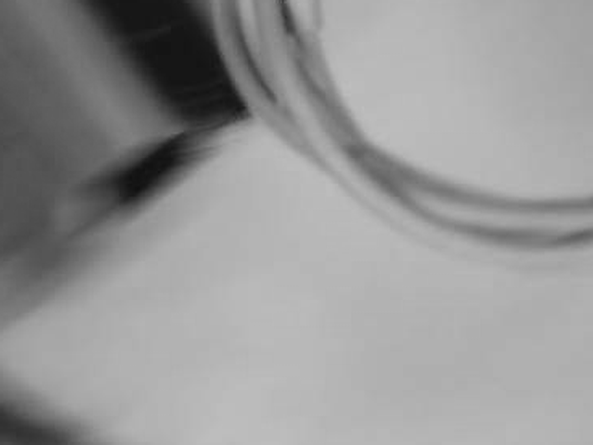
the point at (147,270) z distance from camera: 40 centimetres
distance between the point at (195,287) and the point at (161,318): 3 centimetres
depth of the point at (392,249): 38 centimetres
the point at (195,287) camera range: 40 centimetres
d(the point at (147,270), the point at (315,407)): 12 centimetres
